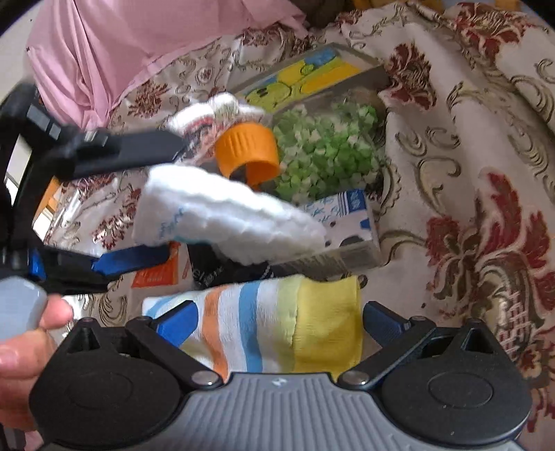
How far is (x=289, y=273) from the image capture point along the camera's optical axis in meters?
0.20

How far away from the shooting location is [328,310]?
0.15 metres

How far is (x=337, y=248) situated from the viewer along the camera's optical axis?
17.6 cm

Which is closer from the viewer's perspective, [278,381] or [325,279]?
[278,381]

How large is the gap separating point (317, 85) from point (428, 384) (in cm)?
47.4

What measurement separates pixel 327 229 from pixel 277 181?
66mm

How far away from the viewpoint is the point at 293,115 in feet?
0.87

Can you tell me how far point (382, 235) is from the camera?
0.19 metres

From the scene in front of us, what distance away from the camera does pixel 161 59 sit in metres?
0.62

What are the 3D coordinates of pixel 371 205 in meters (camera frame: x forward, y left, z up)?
(0.201, -0.074, 0.029)

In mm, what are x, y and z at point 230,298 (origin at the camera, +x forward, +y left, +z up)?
(155, 32, -36)

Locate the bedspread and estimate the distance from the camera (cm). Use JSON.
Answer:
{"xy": [468, 208], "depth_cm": 16.4}

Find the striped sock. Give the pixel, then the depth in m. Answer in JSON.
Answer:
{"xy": [264, 323], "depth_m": 0.153}

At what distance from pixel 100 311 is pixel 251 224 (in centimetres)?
27.4

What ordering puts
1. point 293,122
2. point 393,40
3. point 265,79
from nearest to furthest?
point 293,122
point 393,40
point 265,79

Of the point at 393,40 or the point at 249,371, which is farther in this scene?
the point at 393,40

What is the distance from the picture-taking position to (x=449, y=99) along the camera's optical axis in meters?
0.17

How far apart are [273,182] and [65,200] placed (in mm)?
686

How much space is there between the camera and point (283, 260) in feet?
0.63
